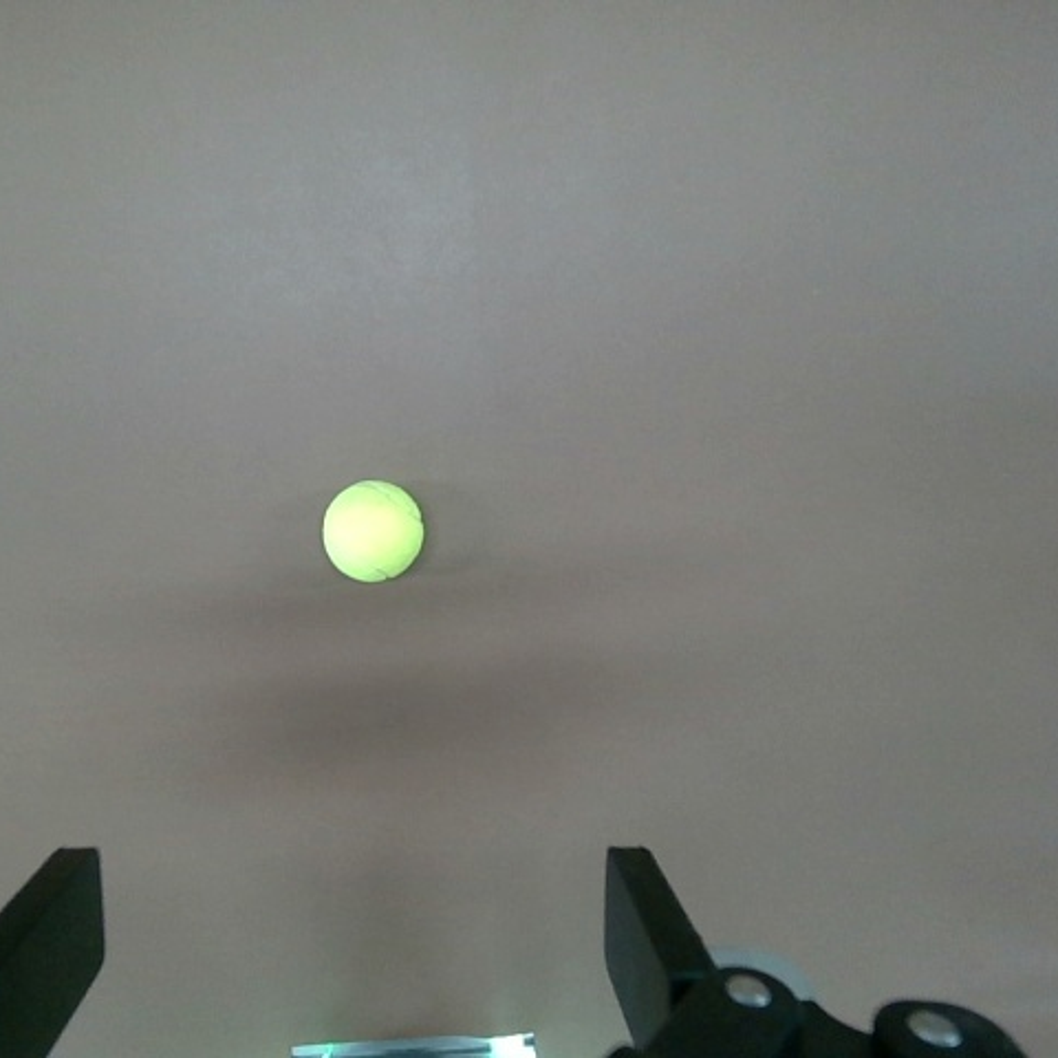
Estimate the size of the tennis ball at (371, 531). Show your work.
Real size ≈ 6.5 cm
Opposite edges: (322, 531), (424, 531)
Size in the image = 424 - 322 = 102 px
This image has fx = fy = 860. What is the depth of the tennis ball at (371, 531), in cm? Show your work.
Depth = focal length · real size / size in the image = 860 · 6.5 / 102 = 54.8 cm
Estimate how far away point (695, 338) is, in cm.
56.7
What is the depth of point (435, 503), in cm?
59.0
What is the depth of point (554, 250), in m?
0.56
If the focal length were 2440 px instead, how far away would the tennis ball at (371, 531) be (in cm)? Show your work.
Depth = focal length · real size / size in the image = 2440 · 6.5 / 102 = 155.5 cm
